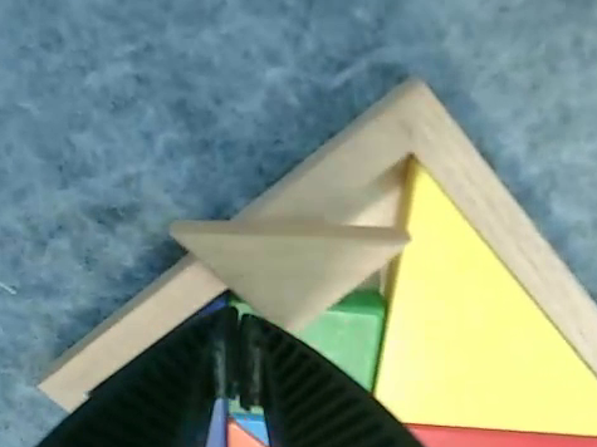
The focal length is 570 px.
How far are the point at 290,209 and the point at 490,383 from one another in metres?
0.07

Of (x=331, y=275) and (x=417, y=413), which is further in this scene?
(x=417, y=413)

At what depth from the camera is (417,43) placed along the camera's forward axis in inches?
4.40

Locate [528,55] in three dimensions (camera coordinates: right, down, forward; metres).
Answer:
(0.045, -0.033, 0.113)

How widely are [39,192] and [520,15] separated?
0.11m

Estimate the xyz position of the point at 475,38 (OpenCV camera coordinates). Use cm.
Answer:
(3.4, -3.6, 11.1)

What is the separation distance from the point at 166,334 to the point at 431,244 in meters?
0.07

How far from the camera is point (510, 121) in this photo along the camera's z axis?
11.9 cm

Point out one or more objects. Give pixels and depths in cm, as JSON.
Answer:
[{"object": "plain wood triangle", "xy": [289, 264], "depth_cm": 11.7}, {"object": "large yellow triangle", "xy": [478, 320], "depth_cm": 13.0}, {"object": "square wooden tray", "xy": [515, 214], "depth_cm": 11.9}]

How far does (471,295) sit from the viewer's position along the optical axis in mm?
127

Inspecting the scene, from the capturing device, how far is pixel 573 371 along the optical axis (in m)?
0.14

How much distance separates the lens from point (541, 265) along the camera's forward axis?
12.4 centimetres

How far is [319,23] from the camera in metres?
0.11

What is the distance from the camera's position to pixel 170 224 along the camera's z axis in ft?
0.43

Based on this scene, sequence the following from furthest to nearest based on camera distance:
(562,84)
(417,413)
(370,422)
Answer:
(417,413)
(562,84)
(370,422)

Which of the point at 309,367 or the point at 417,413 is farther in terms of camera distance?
the point at 417,413

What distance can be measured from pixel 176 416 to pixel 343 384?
0.096ft

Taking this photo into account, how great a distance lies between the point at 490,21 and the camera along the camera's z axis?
0.11 m
